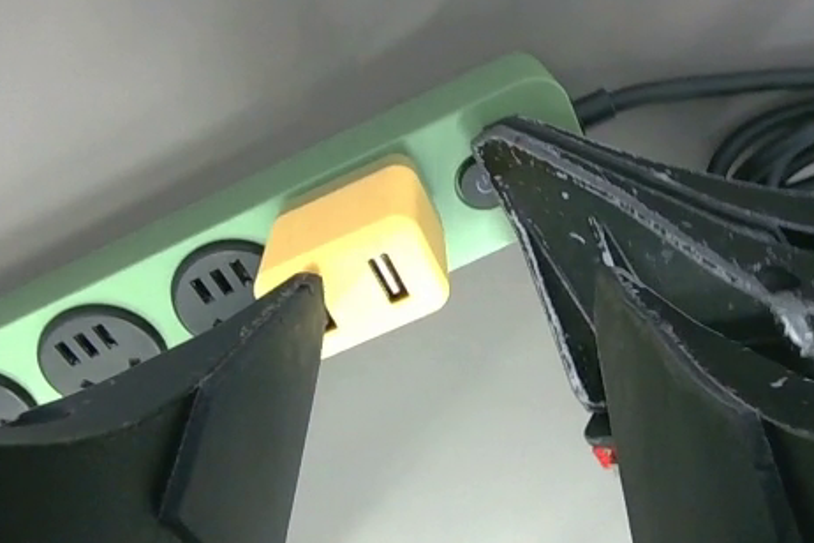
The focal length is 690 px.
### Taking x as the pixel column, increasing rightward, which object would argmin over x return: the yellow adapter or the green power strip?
the green power strip

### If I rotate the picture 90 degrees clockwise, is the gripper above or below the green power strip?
below

